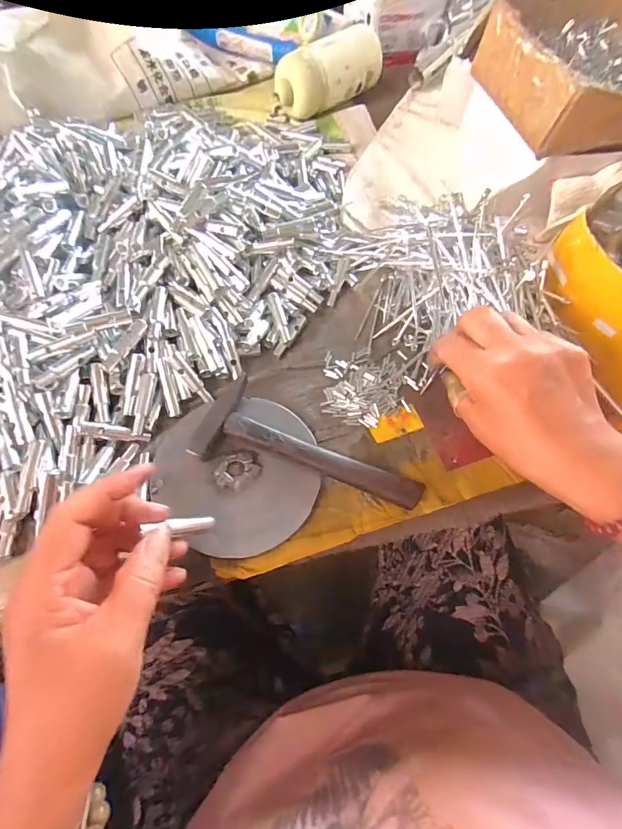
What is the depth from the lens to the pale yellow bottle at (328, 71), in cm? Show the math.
Edge pixels: (275, 96), (382, 49)
Real size across the line of sight: about 14.8 cm
Size in the image = sqrt((382 - 275)^2 + (96 - 49)^2) = 117 px
Focal length: about 400 px
Depth = focal length * real size / size in the image = 400 * 14.8 / 117 = 50.6 cm
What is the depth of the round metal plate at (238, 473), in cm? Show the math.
Edge pixels: (150, 483), (321, 482)
Real size across the line of sight: about 13.3 cm
Size in the image = sqrt((321 - 150)^2 + (483 - 482)^2) = 171 px
Depth = focal length * real size / size in the image = 400 * 13.3 / 171 = 31.1 cm
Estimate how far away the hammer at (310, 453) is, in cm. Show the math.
Edge pixels: (221, 391), (411, 509)
Real size across the line of sight: about 17.7 cm
Size in the image = sqrt((411 - 221)^2 + (509 - 391)^2) = 224 px
Depth = focal length * real size / size in the image = 400 * 17.7 / 224 = 31.6 cm
